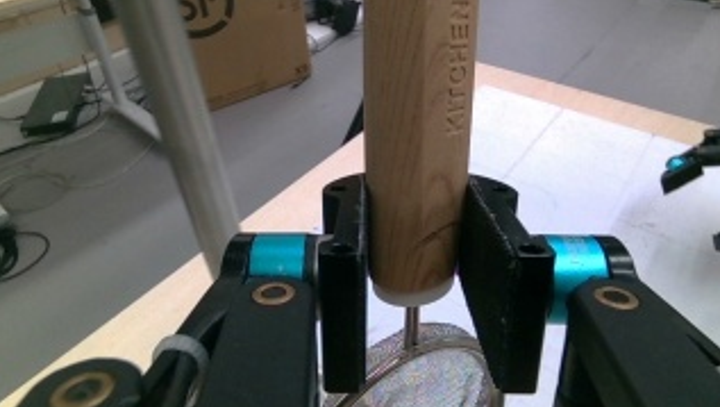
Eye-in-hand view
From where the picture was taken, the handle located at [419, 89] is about 0.09 meters away.
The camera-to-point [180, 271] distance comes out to 0.52 meters.
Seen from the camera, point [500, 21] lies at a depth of 2.63 meters.
